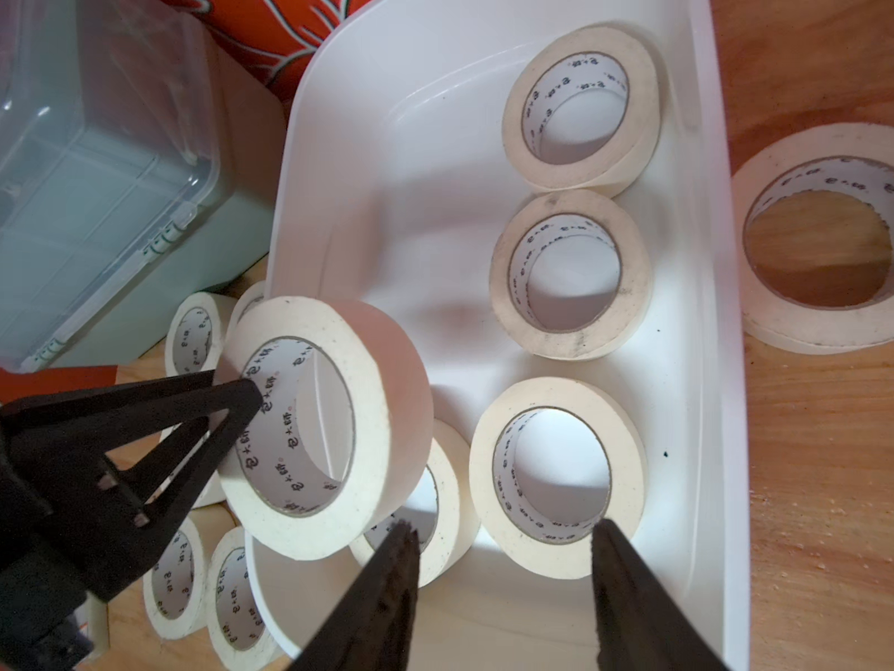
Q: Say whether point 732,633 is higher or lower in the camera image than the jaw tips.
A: Point 732,633 is lower in the camera image.
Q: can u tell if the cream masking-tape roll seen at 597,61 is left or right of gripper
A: Right, I think.
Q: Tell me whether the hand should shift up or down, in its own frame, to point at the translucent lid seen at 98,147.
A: In the gripper's frame, the vertical direction toward the translucent lid seen at 98,147 is up.
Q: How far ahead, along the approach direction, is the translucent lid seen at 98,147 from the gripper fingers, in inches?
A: About 10.0in.
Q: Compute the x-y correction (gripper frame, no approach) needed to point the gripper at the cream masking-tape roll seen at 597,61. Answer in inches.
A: It's 2.7in right and 5.1in up in the gripper's frame.
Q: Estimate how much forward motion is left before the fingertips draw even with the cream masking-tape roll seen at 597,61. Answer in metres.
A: 0.271m.
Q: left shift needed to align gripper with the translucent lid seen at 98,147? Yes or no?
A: Yes
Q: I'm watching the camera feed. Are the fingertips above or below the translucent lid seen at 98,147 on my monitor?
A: The fingertips appear below the translucent lid seen at 98,147 in the picture.
